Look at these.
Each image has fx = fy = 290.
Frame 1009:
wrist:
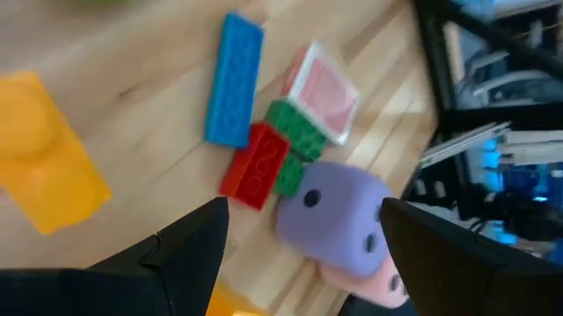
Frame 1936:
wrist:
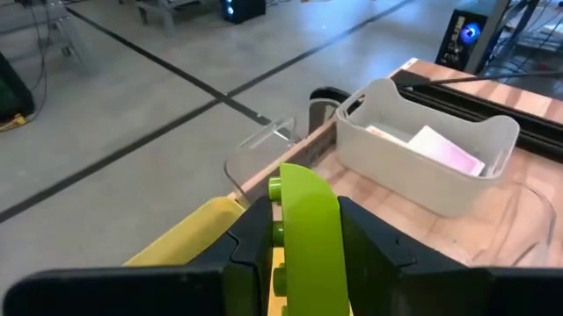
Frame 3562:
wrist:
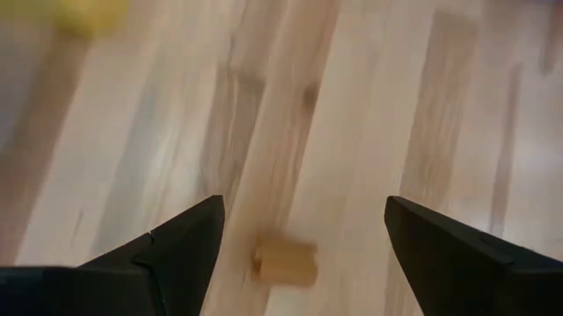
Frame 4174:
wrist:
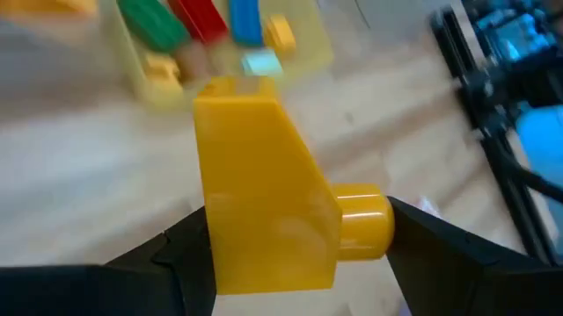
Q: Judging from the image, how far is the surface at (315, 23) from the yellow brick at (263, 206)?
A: 27.0 cm
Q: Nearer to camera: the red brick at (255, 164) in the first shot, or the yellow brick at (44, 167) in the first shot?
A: the yellow brick
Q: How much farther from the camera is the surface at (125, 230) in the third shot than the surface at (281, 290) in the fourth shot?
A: 11.4 cm
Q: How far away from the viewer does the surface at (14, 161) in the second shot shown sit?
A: 170.4 cm
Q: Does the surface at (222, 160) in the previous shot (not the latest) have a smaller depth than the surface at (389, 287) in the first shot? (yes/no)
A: yes
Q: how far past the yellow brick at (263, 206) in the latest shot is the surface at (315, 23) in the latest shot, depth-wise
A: 21.8 cm
